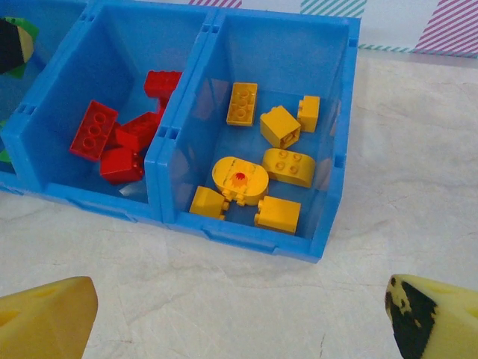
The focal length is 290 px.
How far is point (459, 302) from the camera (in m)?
0.07
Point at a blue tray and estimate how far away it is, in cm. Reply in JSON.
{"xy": [297, 55], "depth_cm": 34.1}
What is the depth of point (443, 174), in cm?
33.8
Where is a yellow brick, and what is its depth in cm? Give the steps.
Position in the image: (279, 127)
Endpoints: (266, 113), (294, 143)
Apparent span = √((294 - 266)² + (143 - 113)²) = 41 px
True span ≈ 5.1 cm
Depth = focal length × true span / apparent span = 290 × 5.1 / 41 = 36.1 cm
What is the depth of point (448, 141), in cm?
35.6
